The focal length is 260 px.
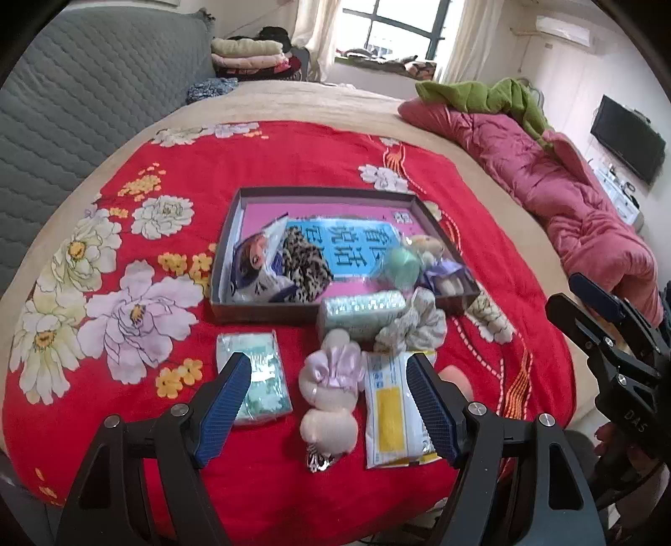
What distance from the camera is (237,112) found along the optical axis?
0.689m

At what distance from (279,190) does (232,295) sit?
21.2 centimetres

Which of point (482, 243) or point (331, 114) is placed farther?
point (331, 114)

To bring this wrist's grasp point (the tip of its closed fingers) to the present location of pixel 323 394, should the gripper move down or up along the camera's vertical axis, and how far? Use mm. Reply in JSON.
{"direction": "down", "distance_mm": 47}

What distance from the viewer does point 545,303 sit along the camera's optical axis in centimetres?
34.7

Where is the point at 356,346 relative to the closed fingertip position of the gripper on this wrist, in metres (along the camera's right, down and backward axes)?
(0.023, 0.018, -0.098)

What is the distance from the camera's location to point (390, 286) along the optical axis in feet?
0.958

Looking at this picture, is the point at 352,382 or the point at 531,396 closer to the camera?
the point at 352,382

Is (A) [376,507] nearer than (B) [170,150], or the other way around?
(A) [376,507]

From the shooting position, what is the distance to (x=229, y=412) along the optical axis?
0.085 m

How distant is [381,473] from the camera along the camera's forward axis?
17.7 cm

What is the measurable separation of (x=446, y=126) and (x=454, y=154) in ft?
0.659

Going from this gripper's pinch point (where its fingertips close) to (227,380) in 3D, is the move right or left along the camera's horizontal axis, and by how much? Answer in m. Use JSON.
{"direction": "left", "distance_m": 0.039}

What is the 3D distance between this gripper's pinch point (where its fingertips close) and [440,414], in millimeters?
68

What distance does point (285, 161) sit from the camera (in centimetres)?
47.1

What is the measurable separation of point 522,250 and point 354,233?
0.404m

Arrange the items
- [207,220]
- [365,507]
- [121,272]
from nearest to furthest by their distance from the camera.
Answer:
[365,507], [121,272], [207,220]

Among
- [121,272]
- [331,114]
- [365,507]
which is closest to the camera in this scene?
[365,507]

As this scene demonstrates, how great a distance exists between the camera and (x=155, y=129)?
1.860 ft

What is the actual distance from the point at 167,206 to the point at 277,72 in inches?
64.90

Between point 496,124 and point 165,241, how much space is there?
1136 millimetres

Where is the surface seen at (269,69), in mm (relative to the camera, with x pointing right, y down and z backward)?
(-412, -1470, -1246)

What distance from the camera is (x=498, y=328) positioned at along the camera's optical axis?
0.899ft

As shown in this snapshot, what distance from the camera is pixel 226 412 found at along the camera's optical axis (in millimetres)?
82

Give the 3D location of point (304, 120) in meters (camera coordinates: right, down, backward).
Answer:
(-0.085, -0.529, -0.693)

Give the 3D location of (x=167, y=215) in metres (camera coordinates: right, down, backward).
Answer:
(-0.246, -0.109, -0.321)

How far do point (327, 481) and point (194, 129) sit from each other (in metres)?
0.765
